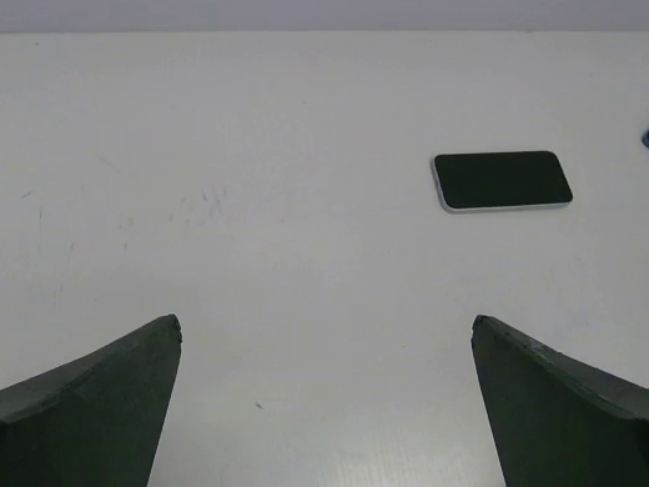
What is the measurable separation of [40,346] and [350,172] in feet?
1.046

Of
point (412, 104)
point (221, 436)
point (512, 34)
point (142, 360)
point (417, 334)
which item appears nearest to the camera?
point (142, 360)

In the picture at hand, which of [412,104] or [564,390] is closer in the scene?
[564,390]

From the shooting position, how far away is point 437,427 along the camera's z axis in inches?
15.58

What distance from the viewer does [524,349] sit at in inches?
4.33

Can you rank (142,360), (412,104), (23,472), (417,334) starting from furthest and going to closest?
(412,104)
(417,334)
(142,360)
(23,472)

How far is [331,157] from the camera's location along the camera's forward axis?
51.0 cm

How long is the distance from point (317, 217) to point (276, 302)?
0.096 meters

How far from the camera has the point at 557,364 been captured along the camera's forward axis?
100mm

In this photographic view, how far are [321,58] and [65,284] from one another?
1.204ft

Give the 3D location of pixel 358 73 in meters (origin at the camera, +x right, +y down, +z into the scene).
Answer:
(0.040, -0.195, 0.572)

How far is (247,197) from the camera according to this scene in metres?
0.476

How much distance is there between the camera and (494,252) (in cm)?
48.1

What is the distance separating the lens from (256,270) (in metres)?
0.441

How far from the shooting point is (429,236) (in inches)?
18.92

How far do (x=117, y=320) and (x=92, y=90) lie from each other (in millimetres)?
257

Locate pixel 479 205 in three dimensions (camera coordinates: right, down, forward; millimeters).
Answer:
(158, -38, 500)

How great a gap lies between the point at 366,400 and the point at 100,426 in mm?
326

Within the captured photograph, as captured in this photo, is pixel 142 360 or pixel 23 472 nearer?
pixel 23 472

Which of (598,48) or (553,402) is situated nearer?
(553,402)

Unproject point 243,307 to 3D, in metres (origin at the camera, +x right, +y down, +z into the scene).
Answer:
(-0.070, 0.056, 0.424)

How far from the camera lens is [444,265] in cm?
46.8

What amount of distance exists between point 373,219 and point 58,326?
294mm
